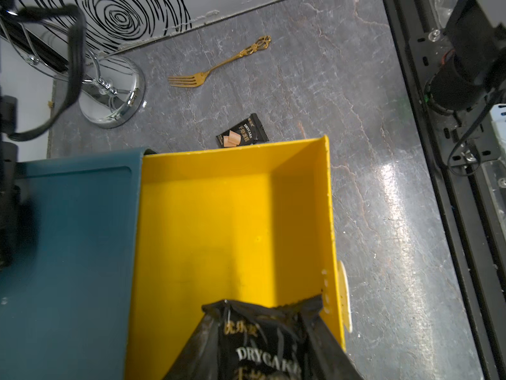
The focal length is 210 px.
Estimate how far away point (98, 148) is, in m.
0.442
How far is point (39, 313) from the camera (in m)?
0.138
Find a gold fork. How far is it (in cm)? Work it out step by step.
Location: (192, 80)
Opposite edges: (172, 86), (268, 44)
Apparent size = √((268 - 172)² + (86 - 44)²) = 105 px
Real size ≈ 20.0 cm
Depth = focal length · real size / apparent size = 210 · 20.0 / 105 = 40.0 cm
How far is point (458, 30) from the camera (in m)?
0.220
